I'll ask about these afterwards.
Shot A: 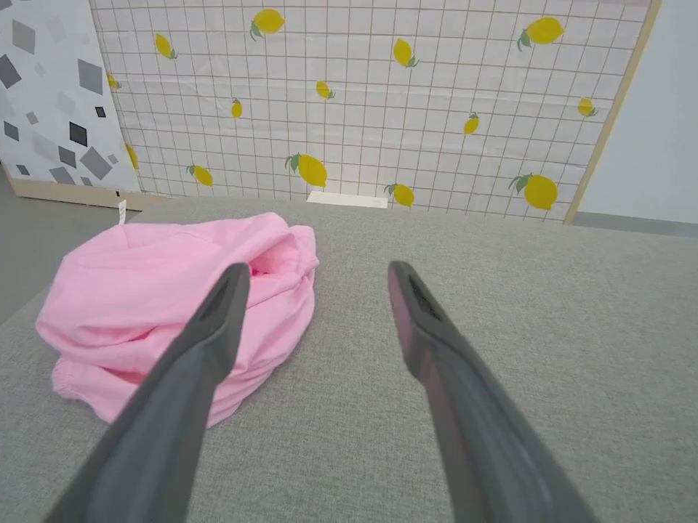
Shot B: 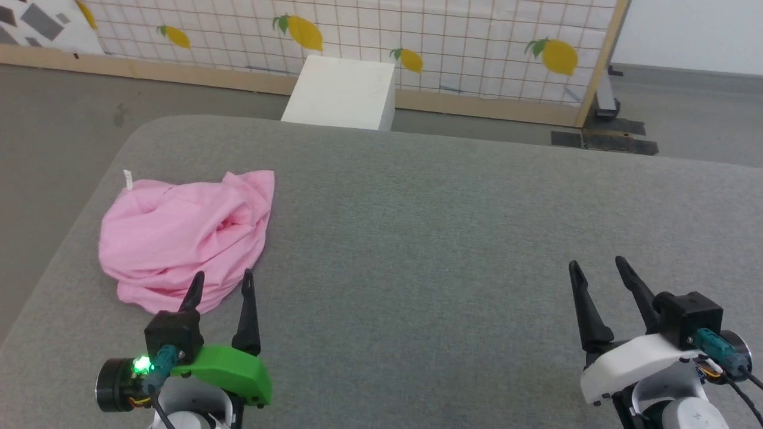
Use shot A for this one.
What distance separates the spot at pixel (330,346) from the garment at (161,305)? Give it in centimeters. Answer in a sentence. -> The spot at pixel (330,346) and the garment at (161,305) are 12.7 centimetres apart.
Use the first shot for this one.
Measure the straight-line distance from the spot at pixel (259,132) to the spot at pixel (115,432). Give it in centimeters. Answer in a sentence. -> The 3D distance between the spot at pixel (259,132) and the spot at pixel (115,432) comes to 96.9 centimetres.
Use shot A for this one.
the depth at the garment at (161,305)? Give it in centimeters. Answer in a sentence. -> Along the camera's viewing axis, the garment at (161,305) is 21.3 centimetres out.
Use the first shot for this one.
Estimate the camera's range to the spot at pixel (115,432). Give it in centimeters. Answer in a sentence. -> From the look of it, the spot at pixel (115,432) is 5.6 centimetres from the camera.
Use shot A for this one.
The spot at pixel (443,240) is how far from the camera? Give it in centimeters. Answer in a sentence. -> Measured from the camera, the spot at pixel (443,240) is 41.9 centimetres away.
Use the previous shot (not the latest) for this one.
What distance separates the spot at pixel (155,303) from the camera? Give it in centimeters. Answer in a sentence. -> The spot at pixel (155,303) sits 21.5 centimetres from the camera.
